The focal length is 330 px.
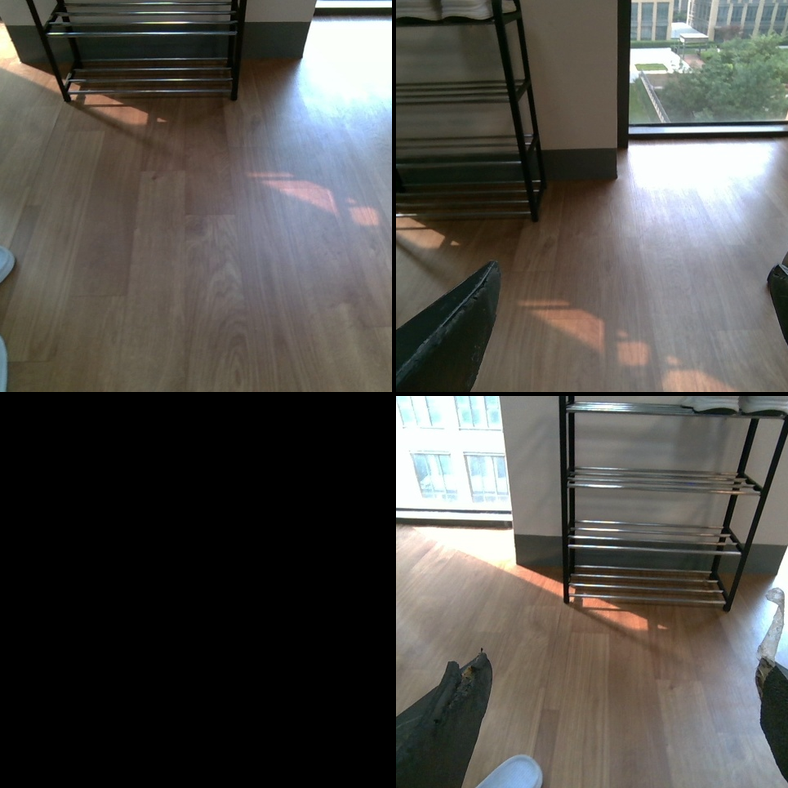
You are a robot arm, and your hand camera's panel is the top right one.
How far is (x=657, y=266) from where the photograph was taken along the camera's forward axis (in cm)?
78.4

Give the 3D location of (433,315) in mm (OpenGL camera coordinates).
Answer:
(-36, -27, -75)

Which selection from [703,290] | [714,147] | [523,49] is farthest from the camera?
[714,147]

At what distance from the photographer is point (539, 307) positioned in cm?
70.1

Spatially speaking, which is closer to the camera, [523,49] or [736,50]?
[523,49]

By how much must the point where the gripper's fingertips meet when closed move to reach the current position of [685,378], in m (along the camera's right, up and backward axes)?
(0.152, -0.298, -0.458)

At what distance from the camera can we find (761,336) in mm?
615

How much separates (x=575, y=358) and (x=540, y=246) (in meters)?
0.329

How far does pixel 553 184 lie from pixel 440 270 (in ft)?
1.503

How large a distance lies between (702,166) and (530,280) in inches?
30.95

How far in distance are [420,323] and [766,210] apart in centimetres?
105.4

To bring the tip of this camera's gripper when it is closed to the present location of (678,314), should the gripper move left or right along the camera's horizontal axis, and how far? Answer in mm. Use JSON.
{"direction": "right", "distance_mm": 167}

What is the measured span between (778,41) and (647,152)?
2.412 ft

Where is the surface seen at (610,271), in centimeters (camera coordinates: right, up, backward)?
(4.7, -18.1, -77.8)

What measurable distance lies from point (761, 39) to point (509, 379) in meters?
1.514

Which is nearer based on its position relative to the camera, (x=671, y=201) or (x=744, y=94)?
(x=671, y=201)

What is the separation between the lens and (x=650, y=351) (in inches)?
23.79

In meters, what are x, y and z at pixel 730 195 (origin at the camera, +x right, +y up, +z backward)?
(0.452, 0.001, -1.036)

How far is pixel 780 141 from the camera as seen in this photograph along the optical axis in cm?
139.4

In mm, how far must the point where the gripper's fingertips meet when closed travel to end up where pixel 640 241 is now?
781

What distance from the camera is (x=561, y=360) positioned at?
1.974 ft

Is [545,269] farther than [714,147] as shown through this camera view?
No

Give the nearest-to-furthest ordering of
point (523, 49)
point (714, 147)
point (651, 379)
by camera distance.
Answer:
point (651, 379)
point (523, 49)
point (714, 147)

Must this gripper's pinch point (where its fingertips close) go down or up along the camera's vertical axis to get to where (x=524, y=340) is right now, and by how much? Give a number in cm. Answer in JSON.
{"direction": "down", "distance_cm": 26.1}

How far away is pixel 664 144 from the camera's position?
141.0cm

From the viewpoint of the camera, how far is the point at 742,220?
0.925 metres

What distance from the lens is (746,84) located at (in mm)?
1426
